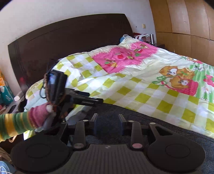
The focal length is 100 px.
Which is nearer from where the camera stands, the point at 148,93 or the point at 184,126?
the point at 184,126

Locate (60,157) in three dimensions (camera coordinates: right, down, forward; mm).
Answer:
(-26, 35, 41)

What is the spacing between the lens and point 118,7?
109.7cm

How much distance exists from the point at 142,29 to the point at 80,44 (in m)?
1.369

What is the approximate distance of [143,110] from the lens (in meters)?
0.351

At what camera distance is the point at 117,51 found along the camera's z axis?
868mm

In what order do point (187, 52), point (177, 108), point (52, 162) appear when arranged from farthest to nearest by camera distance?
point (187, 52) → point (177, 108) → point (52, 162)

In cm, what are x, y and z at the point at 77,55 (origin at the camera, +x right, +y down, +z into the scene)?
(-24.9, -30.4, 74.2)

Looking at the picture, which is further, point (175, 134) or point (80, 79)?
point (80, 79)

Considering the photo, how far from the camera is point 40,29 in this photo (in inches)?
24.47

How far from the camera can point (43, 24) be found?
0.667 m

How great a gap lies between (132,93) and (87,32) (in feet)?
2.810

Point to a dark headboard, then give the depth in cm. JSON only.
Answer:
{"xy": [73, 40], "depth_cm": 85.3}

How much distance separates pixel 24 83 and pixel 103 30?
3.366ft

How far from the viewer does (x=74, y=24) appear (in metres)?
0.814

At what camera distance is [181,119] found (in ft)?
0.870

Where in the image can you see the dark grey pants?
(147, 123)

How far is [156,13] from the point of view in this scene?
4.801ft

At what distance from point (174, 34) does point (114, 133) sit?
7.250 feet
